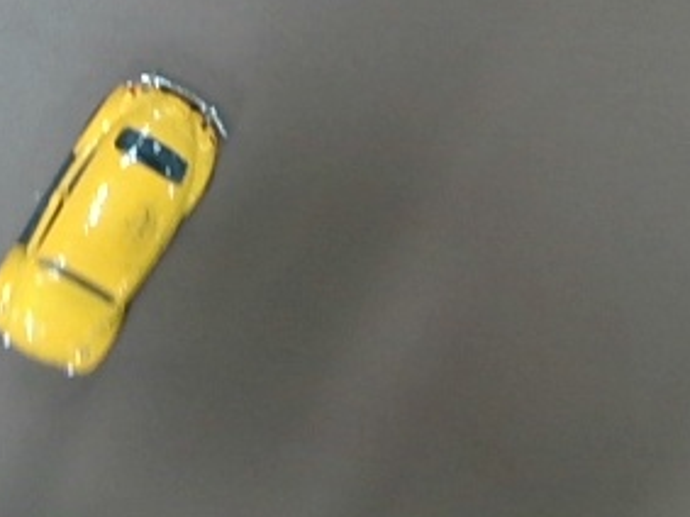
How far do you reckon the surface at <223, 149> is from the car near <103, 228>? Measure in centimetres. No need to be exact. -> about 6 centimetres
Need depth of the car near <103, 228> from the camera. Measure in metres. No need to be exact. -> about 0.31 metres
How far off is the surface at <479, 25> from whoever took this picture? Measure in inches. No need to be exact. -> about 14 inches
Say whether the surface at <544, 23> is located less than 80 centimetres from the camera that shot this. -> yes
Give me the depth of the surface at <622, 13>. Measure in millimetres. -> about 374 millimetres
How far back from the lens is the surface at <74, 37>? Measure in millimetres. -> about 326 millimetres
